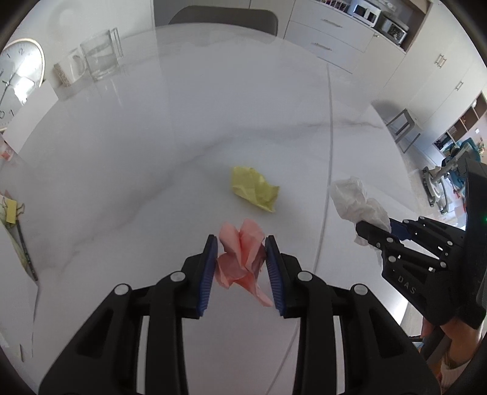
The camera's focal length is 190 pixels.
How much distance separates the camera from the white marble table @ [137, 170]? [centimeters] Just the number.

21.5

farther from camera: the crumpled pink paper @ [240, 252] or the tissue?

tissue

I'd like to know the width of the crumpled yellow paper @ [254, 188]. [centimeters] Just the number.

3.4

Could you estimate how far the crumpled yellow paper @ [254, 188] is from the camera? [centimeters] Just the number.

20.3

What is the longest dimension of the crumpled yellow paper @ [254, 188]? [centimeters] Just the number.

5.7

